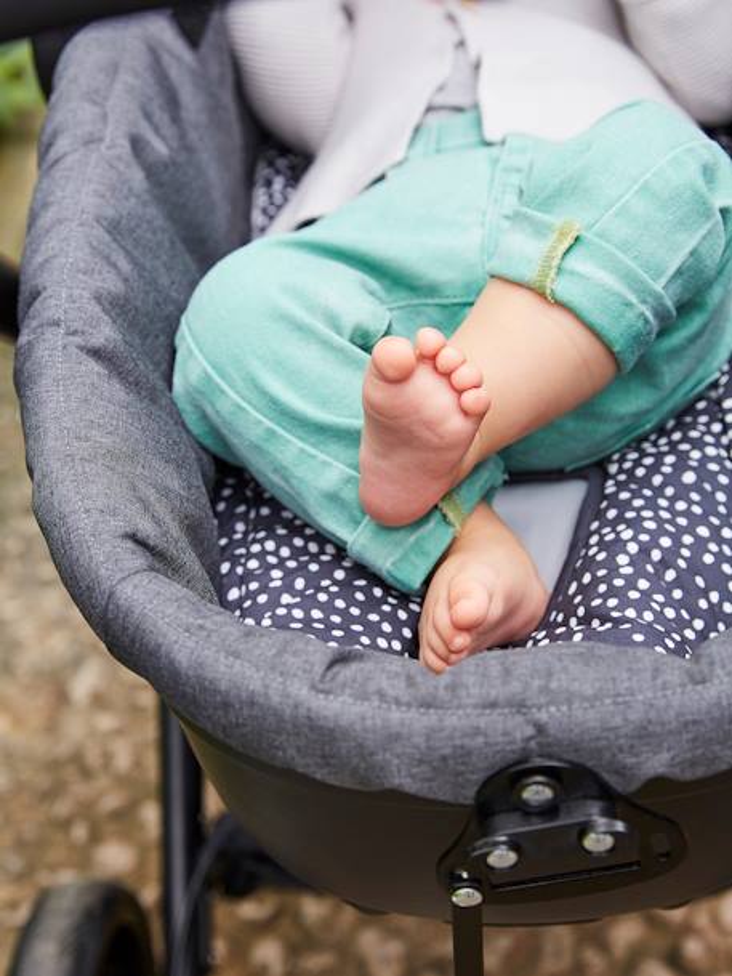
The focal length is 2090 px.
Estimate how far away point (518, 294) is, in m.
1.105
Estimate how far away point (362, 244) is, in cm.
119.2
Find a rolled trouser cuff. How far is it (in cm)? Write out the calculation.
Location: (583, 281)
Opposite edges: (508, 228), (657, 330)
Size in pixels = sqrt((657 - 508)^2 + (330 - 228)^2) = 181 px
True size: about 9.5 cm
Distance from the camera = focal length * true size / size in pixels = 2090 * 9.5 / 181 = 109.7 cm
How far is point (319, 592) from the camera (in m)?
1.144
